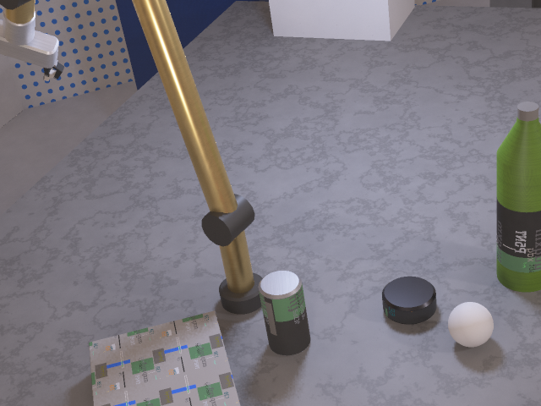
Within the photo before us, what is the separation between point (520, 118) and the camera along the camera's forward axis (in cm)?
129.8

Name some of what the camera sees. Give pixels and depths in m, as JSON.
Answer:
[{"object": "ball", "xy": [470, 324], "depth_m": 1.305}, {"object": "bottle", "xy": [520, 203], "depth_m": 1.340}]

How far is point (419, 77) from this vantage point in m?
2.109

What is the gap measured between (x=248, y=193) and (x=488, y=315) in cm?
62.5

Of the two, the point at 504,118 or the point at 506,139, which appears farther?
the point at 504,118

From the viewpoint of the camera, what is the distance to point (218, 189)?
4.499ft

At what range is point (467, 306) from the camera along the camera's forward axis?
1322mm

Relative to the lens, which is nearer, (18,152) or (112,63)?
(18,152)

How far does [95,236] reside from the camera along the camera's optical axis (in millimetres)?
1738

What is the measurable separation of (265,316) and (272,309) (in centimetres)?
2.9

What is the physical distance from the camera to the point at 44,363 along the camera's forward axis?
1.449m

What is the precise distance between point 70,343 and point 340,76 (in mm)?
1009

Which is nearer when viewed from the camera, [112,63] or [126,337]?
[126,337]

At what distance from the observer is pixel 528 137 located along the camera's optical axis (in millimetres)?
1298

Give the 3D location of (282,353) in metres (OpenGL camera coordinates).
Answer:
(0.019, -0.231, -1.377)

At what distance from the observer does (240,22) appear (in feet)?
8.372

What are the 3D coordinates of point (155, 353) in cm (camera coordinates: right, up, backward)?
(-17.3, -22.5, -134.6)

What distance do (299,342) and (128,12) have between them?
180.1 cm
